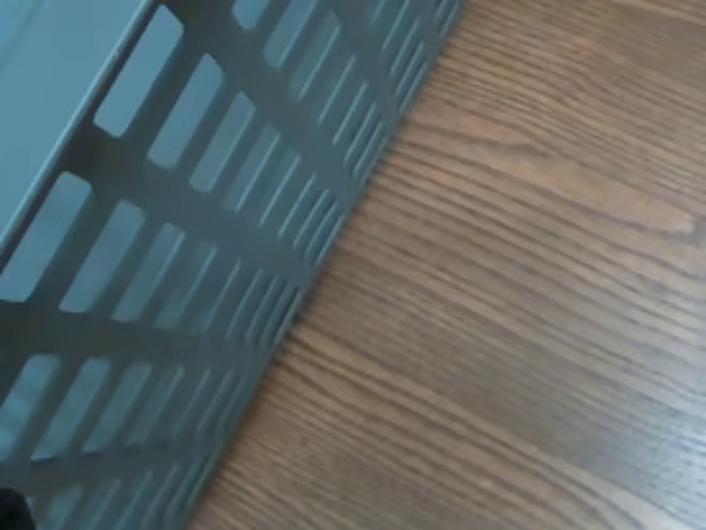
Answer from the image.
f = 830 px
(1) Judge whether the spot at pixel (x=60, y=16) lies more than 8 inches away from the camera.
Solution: no
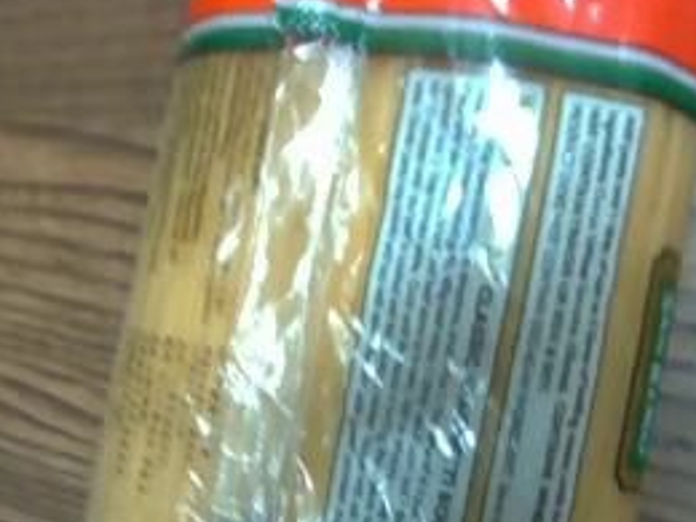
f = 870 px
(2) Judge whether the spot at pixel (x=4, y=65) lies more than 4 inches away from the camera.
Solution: yes
